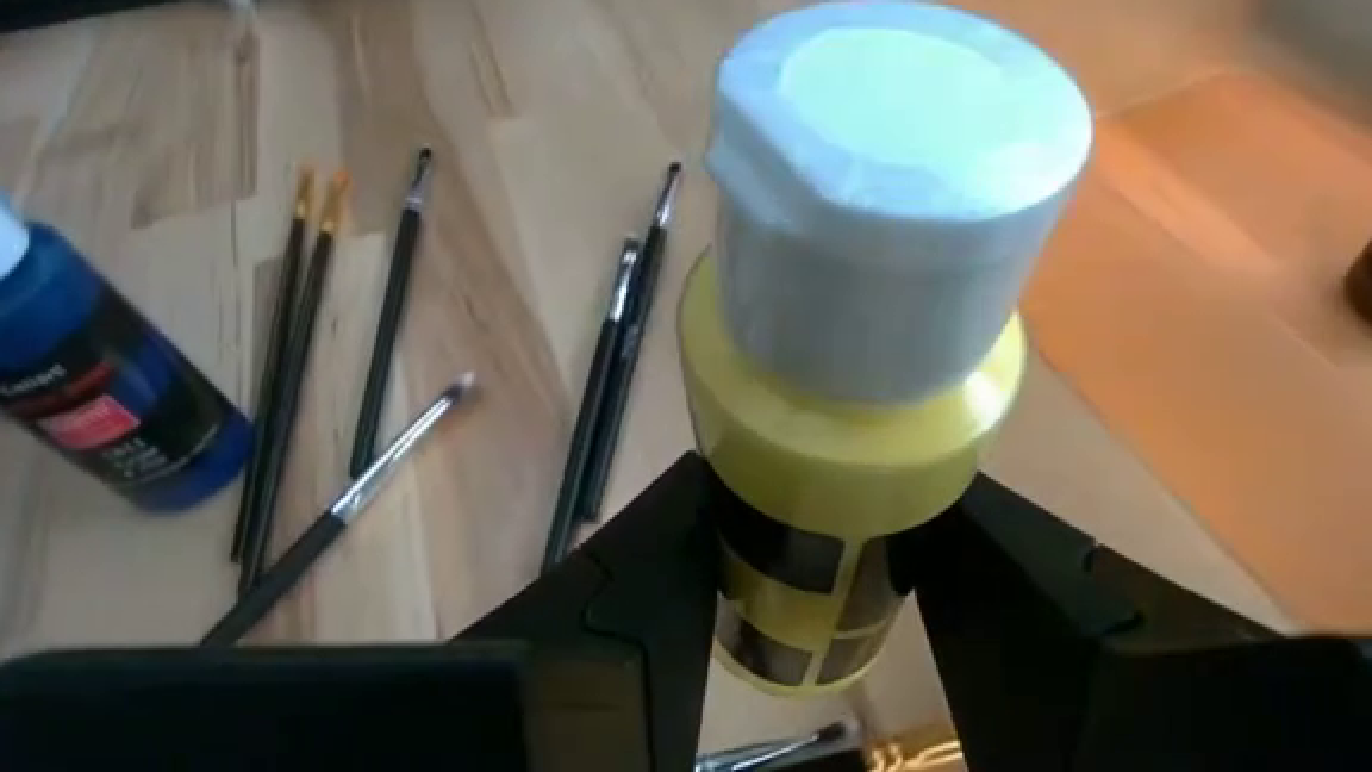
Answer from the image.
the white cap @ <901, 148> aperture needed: 2.4 centimeters
